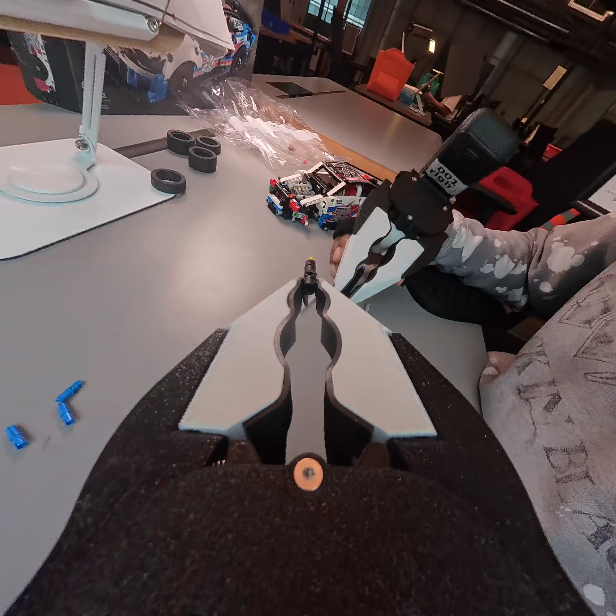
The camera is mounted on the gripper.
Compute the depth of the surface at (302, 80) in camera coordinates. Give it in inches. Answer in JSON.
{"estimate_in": 45.1}

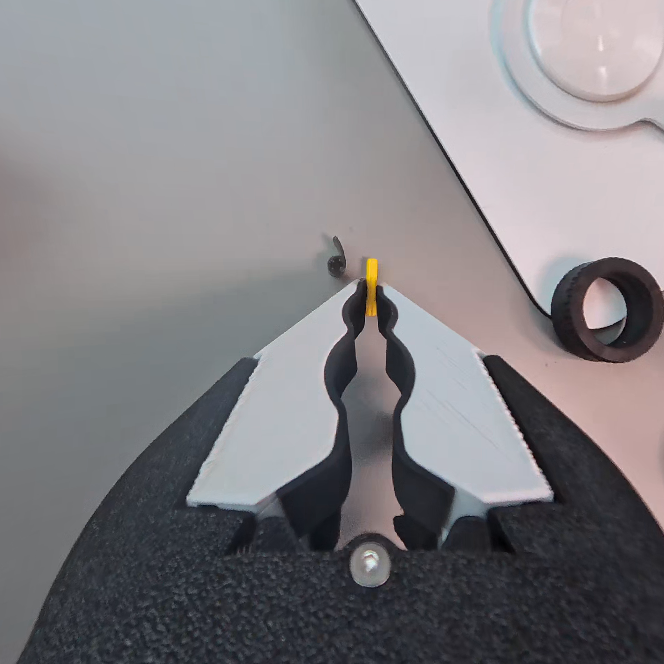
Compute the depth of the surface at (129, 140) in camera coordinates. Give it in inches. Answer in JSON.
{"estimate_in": 6.1}

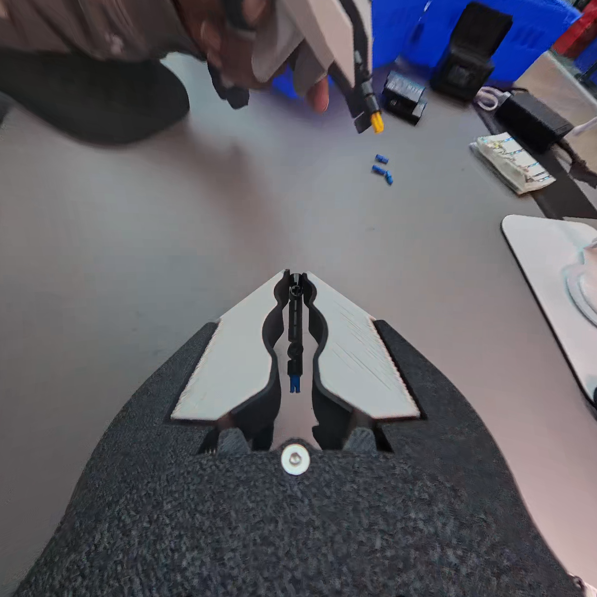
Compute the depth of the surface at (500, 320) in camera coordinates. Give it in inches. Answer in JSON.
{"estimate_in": 9.2}

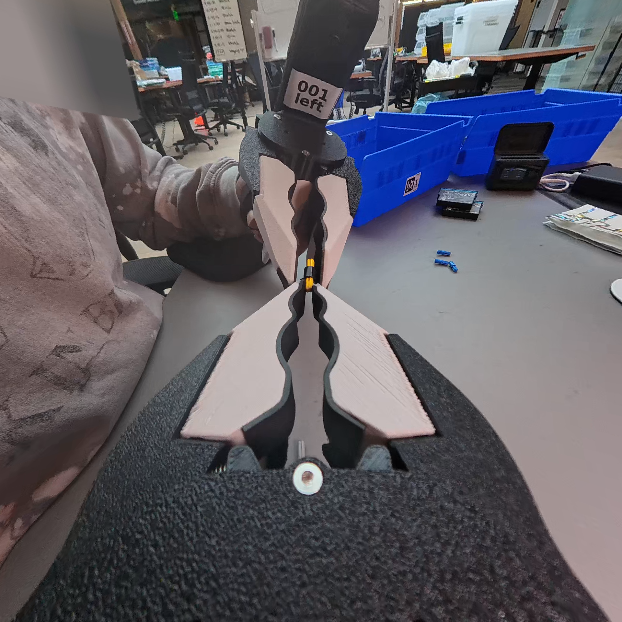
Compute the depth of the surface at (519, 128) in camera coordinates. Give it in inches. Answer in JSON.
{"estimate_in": 17.3}

